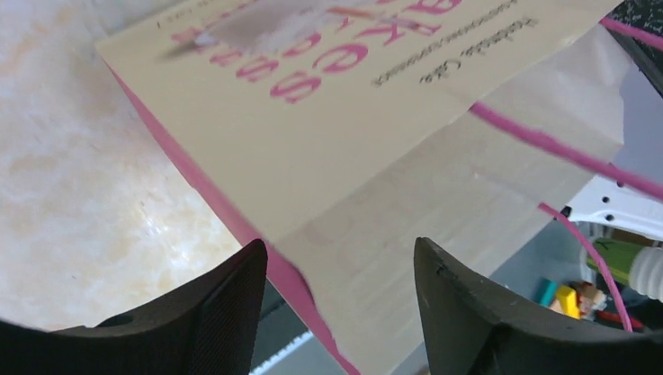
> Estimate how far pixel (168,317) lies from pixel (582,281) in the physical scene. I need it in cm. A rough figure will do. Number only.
92
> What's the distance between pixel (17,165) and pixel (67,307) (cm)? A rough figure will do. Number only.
13
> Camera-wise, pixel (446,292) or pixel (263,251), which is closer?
pixel (446,292)
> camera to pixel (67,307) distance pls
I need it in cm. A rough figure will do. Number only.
34
